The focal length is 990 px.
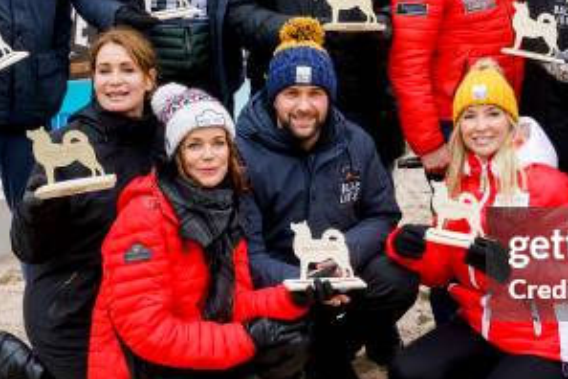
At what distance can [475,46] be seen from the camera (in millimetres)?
3480

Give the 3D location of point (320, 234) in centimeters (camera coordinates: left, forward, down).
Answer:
(-12, 330, 15)

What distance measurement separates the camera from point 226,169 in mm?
3011

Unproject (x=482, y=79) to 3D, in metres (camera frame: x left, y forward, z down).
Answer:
(-0.62, 3.06, -0.34)

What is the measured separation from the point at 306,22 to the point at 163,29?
554 millimetres

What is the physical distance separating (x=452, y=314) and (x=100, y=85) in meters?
1.53

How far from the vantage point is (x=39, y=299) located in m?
3.31

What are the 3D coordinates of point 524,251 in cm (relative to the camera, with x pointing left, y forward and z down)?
(-76, 308, 20)

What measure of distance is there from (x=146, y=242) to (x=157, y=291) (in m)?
0.14

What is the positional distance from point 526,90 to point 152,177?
4.63 feet

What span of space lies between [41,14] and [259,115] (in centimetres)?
81

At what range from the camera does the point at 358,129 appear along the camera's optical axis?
11.2 feet

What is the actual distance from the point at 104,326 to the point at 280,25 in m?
1.21

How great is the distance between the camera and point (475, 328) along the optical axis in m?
3.30

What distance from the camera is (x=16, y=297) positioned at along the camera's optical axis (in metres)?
4.74

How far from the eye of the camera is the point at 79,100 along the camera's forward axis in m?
4.92

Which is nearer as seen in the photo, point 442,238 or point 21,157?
point 442,238

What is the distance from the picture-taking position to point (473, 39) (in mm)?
3477

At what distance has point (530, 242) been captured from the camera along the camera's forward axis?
10.1 feet

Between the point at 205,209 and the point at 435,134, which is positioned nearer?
the point at 205,209
